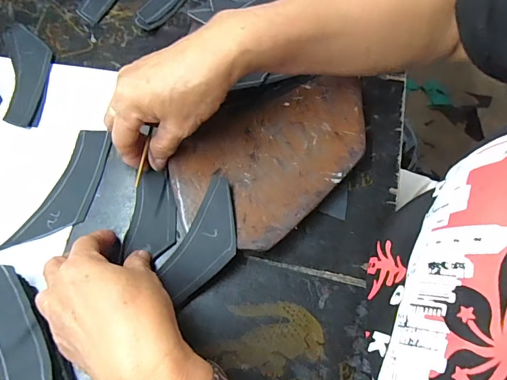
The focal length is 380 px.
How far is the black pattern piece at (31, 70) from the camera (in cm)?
40.1
